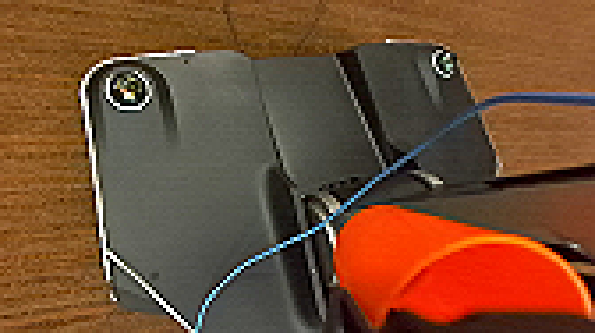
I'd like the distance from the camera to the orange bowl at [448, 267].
around 162 mm

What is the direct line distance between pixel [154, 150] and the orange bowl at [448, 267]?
around 361 mm

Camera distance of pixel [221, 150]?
around 428 mm

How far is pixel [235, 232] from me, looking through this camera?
around 399 mm

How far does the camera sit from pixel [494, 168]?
around 596 mm

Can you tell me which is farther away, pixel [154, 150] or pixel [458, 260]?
pixel [154, 150]

